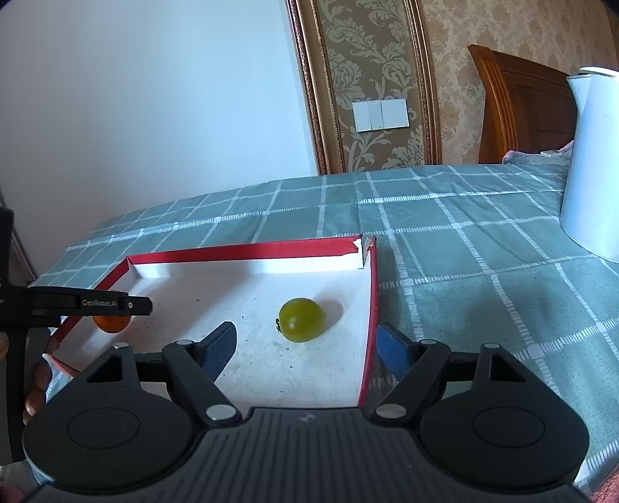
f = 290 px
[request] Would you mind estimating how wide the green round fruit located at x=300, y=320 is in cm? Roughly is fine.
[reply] 3 centimeters
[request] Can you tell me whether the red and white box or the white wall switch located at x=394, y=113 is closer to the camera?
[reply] the red and white box
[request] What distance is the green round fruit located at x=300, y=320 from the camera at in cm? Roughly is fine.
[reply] 20 centimeters
